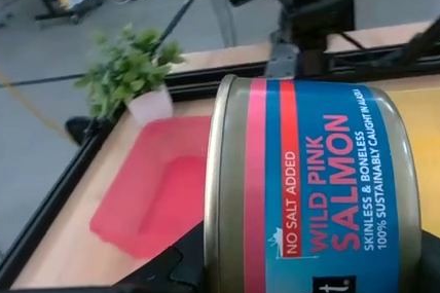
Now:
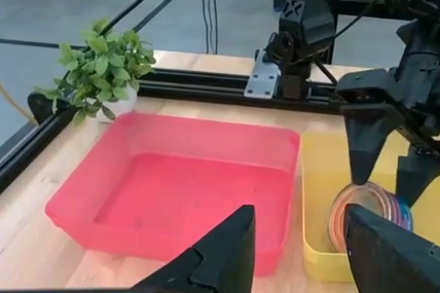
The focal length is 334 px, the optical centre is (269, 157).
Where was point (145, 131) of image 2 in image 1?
[173, 135]
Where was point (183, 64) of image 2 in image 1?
[201, 63]
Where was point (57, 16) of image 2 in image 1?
[86, 46]
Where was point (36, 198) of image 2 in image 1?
[86, 218]
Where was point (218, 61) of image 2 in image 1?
[235, 52]
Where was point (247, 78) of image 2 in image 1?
[265, 63]
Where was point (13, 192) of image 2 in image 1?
[66, 215]
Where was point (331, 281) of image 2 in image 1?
hidden
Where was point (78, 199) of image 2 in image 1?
[121, 212]
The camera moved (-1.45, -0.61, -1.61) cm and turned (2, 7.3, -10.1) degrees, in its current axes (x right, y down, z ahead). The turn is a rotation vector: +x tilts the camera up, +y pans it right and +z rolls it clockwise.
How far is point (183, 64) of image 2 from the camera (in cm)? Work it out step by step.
In image 1: (201, 63)
Lens distortion: small
Without the rotation = (201, 63) rotated by (-2, -7.3, 10.1) degrees = (174, 58)
Parallax in x = 174 - 183 = -9 px, too small to triangulate
Depth by eye: about 68.9 cm
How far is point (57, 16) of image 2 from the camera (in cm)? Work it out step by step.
In image 1: (86, 46)
Lens distortion: small
Without the rotation = (86, 46) rotated by (-2, -7.3, 10.1) degrees = (53, 15)
Parallax in x = 53 - 57 = -4 px, too small to triangulate
Depth by eye: about 314.5 cm
